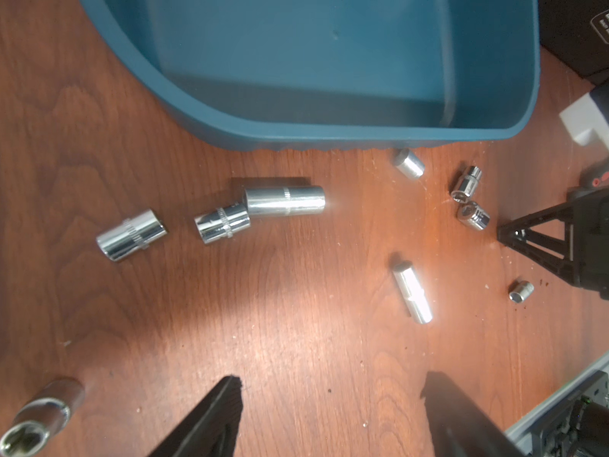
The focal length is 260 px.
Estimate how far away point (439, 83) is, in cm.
22.1
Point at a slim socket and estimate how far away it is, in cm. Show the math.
Location: (411, 291)
Edges: (400, 263), (425, 323)
Span in the image = √((425 - 400)² + (323 - 263)²) = 65 px
Real span ≈ 5.2 cm
Distance = focal length · real span / span in the image = 260 · 5.2 / 65 = 20.8 cm
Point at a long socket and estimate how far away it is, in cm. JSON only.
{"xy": [285, 201], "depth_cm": 14.9}
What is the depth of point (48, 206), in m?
0.116
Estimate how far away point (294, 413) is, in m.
0.174
